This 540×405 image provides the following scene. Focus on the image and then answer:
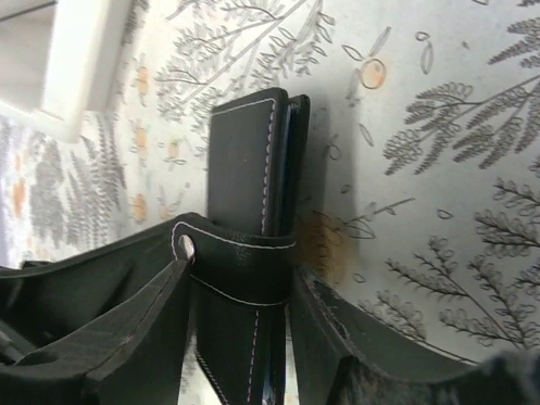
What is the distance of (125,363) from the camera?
0.07 meters

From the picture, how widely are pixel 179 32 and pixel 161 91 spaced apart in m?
0.04

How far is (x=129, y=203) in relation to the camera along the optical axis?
29.8 centimetres

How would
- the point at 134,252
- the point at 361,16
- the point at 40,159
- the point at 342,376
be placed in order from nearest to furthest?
the point at 342,376 → the point at 361,16 → the point at 134,252 → the point at 40,159

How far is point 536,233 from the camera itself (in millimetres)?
113

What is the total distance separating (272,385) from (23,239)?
1.721 feet

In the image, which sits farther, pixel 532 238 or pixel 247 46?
pixel 247 46

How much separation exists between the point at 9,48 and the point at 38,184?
202 millimetres

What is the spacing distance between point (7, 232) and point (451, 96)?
68.6 centimetres

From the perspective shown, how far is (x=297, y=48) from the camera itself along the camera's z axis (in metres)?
0.17

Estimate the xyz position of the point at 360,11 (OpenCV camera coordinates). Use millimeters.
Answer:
(28, -59, 150)

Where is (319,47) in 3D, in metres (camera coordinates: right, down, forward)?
(0.017, -0.053, 0.164)

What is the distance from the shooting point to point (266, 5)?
184mm

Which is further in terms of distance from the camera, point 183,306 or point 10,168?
point 10,168

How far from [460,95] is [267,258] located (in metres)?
0.07

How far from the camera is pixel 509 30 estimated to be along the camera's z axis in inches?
4.56

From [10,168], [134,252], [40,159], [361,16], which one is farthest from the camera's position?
[10,168]

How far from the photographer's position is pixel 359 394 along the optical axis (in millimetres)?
63

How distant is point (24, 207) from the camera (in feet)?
1.80

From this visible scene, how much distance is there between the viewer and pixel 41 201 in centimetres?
48.2

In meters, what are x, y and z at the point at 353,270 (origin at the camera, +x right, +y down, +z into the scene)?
(0.027, 0.023, 0.157)

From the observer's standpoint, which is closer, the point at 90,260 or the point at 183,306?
the point at 183,306

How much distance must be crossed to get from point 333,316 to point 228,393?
71 millimetres
